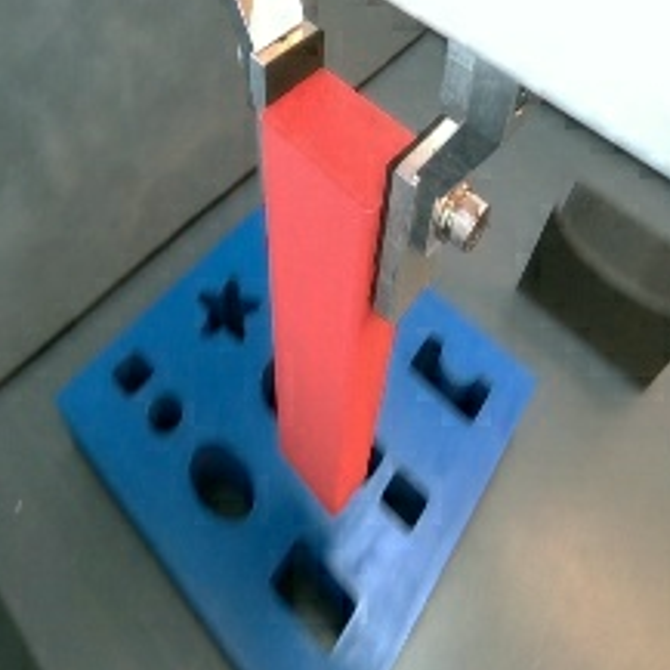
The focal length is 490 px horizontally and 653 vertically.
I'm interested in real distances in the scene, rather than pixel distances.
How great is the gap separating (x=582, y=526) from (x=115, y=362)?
330 millimetres

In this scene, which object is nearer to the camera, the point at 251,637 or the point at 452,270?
the point at 251,637

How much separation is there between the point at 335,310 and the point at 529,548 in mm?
256

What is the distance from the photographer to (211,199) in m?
0.446

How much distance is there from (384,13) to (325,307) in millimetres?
554

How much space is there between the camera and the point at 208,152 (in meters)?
0.442

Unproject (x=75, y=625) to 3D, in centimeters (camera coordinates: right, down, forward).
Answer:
(-15.6, 13.1, 28.1)

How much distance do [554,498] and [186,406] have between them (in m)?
0.261

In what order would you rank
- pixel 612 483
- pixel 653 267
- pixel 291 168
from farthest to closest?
1. pixel 653 267
2. pixel 612 483
3. pixel 291 168

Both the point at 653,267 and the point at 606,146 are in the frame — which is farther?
the point at 606,146

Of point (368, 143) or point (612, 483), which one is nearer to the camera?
point (368, 143)

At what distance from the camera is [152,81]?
0.406m

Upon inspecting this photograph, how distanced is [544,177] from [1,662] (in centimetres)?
55.1

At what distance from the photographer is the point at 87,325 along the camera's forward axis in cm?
37.7

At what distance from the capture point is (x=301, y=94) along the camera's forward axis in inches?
5.31

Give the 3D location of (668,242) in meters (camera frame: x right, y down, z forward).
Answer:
(0.295, -0.062, 0.441)

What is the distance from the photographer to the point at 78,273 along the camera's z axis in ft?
1.223

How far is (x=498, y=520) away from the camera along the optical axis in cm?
34.1

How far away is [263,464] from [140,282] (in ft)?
0.626

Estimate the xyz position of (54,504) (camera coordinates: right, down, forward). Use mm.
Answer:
(-188, 85, 311)

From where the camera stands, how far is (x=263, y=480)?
28.4 centimetres

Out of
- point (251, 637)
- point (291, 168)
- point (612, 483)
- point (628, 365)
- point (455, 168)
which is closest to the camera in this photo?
point (455, 168)

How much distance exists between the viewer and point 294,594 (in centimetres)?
30.1
